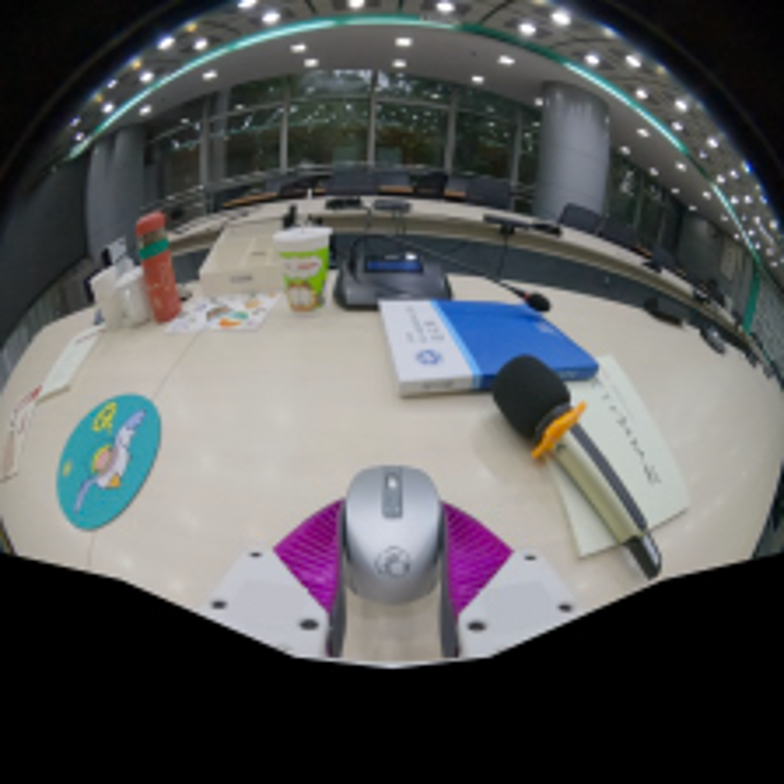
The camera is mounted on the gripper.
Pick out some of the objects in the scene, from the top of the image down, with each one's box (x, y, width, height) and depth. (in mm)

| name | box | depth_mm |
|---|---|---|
| red bottle | [136, 214, 46, 108] | 443 |
| black microphone | [483, 214, 81, 24] | 1390 |
| beige box | [200, 220, 84, 78] | 543 |
| paper cup | [273, 228, 59, 84] | 407 |
| black microphone | [350, 234, 200, 78] | 456 |
| black conference microphone | [514, 290, 36, 22] | 459 |
| white paper sheet | [164, 294, 112, 38] | 491 |
| blue and white book | [378, 301, 220, 95] | 383 |
| black conference microphone | [494, 357, 168, 221] | 260 |
| white paper sheet | [550, 357, 140, 199] | 317 |

